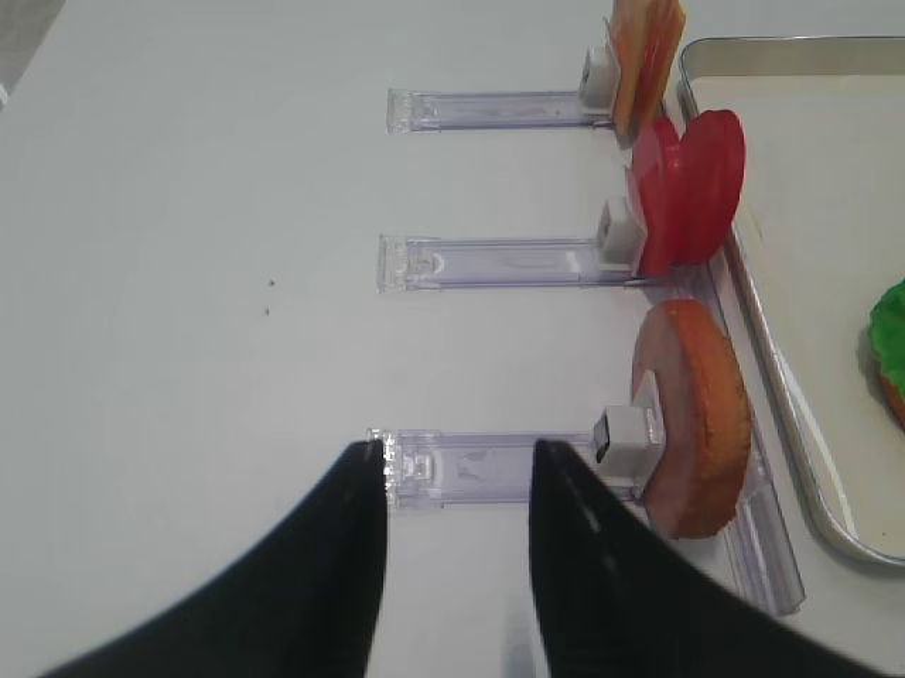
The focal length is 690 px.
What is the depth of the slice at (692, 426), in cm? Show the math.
Physical span ≈ 9.0 cm
Opposite edges: (681, 299), (703, 537)
Span in pixels = sqrt((703 - 681)^2 + (537 - 299)^2) = 239 px
Distance = focal length * physical span / span in pixels = 690 * 9.0 / 239 = 26.0 cm
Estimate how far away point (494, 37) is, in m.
0.535
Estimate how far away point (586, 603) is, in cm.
8.0
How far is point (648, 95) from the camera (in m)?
0.432
